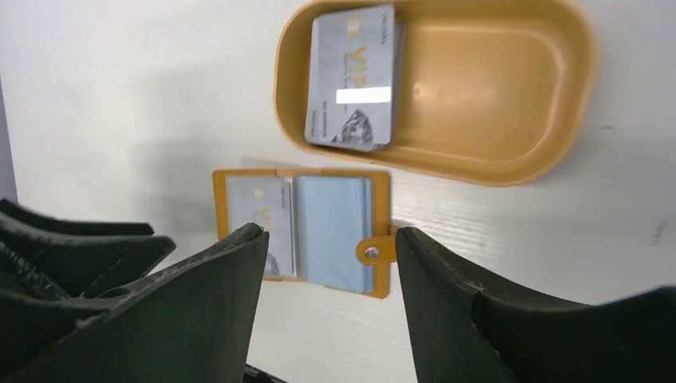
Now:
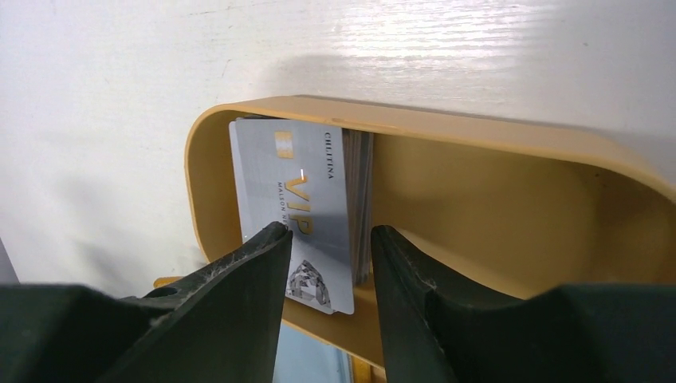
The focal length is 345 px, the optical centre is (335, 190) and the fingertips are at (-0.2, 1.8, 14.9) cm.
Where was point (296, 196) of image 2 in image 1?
[357, 61]
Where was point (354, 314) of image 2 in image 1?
[389, 143]
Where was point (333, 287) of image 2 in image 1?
[376, 124]
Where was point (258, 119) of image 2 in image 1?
[336, 12]
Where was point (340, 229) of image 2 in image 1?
[385, 79]
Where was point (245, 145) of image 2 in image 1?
[324, 32]
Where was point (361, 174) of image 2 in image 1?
[399, 44]
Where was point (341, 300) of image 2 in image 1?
[381, 133]
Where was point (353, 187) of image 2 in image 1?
[395, 50]
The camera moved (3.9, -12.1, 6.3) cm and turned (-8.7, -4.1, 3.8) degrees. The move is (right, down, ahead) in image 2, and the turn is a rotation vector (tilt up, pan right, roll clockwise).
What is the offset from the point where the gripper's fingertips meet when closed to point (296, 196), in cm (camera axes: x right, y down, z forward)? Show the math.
Match in image 1: (357, 61)
Lens distortion: small
Without the rotation = (357, 61) rotated by (8.7, 4.1, -3.8) degrees = (373, -6)
Parallax in y = -6 - 196 = -202 px
Pixels from centre = -6 - 190 = -196 px
Depth = (focal length * move down - pixels from centre * move ahead) / parallax = (345 * (-12.1) - (-196) * 6.3) / (-202) = (-4174.5 - (-1234.8)) / (-202) = -2939.7 / (-202) = 14.6 cm
Right of the camera = (x - centre x) * depth / focal length = (296 - 335) * 14.6 / 345 = -1.7 cm
Down from the camera = (y - centre y) * depth / focal length = (196 - 190) * 14.6 / 345 = 0.3 cm
Offset = (right, down, depth) - fingertips = (-1.7, 0.3, 14.6) - (-0.2, 1.8, 14.9) = (-1.5, -1.5, -0.3) cm
Between the fingers? maybe
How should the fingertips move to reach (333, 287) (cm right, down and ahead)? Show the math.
Match in image 1: (376, 124)
Lens distortion: small
Without the rotation = (376, 124) rotated by (8.7, 4.1, -3.8) degrees = (397, 63)
Parallax in y = 63 - 287 = -224 px
Pixels from centre = 63 - 190 = -127 px
Depth = (focal length * move down - pixels from centre * move ahead) / parallax = (345 * (-12.1) - (-127) * 6.3) / (-224) = (-4174.5 - (-800.1)) / (-224) = -3374.4 / (-224) = 15.1 cm
Right of the camera = (x - centre x) * depth / focal length = (333 - 335) * 15.1 / 345 = -0.1 cm
Down from the camera = (y - centre y) * depth / focal length = (287 - 190) * 15.1 / 345 = 4.2 cm
Offset = (right, down, depth) - fingertips = (-0.1, 4.2, 15.1) - (-0.2, 1.8, 14.9) = (0.1, 2.4, 0.2) cm
Between the fingers? maybe
